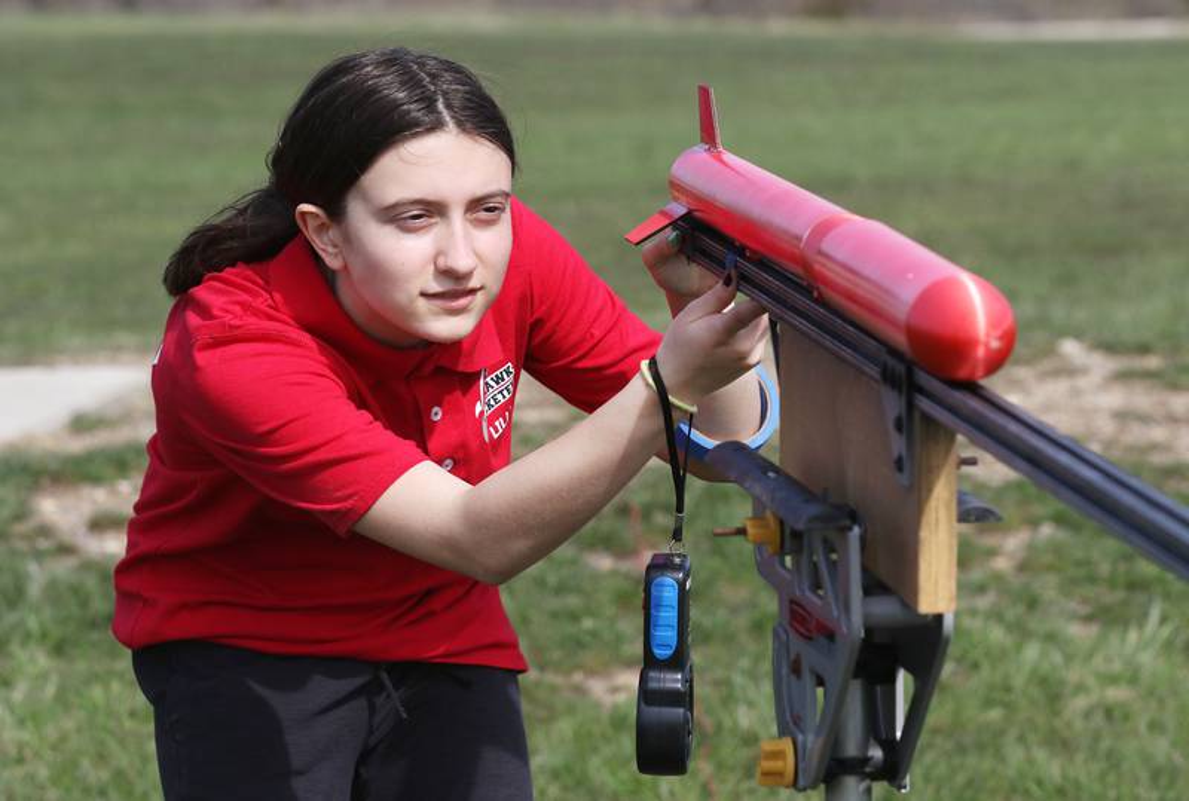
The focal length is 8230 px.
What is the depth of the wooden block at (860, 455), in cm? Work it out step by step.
Endpoints: (780, 326), (953, 610)
True size ≈ 19.6 cm
Size in the image = √((953 - 780)² + (610 - 326)²) = 333 px
Distance = focal length · true size / size in the image = 8230 · 19.6 / 333 = 484.4 cm
